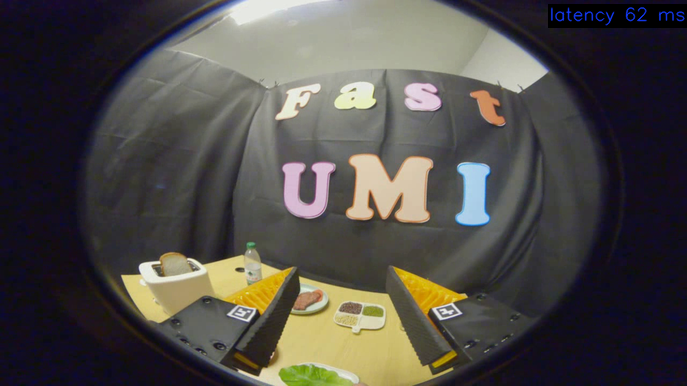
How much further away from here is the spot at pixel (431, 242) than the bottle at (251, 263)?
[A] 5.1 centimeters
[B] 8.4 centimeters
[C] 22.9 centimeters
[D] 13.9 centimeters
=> [B] 8.4 centimeters
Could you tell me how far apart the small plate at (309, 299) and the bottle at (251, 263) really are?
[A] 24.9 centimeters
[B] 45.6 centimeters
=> [A] 24.9 centimeters
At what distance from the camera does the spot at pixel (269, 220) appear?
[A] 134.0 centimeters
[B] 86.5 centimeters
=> [B] 86.5 centimeters
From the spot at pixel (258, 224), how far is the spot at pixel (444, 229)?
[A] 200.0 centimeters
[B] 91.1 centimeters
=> [B] 91.1 centimeters
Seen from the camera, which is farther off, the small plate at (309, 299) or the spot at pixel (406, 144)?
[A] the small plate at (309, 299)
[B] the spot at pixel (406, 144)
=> [B] the spot at pixel (406, 144)
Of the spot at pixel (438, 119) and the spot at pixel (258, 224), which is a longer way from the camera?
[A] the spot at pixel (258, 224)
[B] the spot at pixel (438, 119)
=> [A] the spot at pixel (258, 224)
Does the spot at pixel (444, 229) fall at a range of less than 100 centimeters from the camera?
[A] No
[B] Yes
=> [B] Yes
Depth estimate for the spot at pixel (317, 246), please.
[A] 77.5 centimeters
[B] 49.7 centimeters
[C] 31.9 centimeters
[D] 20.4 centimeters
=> [A] 77.5 centimeters
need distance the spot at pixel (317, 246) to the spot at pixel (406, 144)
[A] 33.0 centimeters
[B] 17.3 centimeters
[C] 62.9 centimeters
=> [C] 62.9 centimeters
